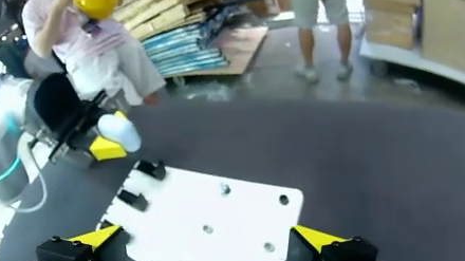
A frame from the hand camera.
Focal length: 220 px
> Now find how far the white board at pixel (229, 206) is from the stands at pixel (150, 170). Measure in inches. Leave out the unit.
5.9
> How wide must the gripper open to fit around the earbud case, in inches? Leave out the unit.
1.2
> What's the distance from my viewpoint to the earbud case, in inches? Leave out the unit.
9.3
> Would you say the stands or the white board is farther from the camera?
stands
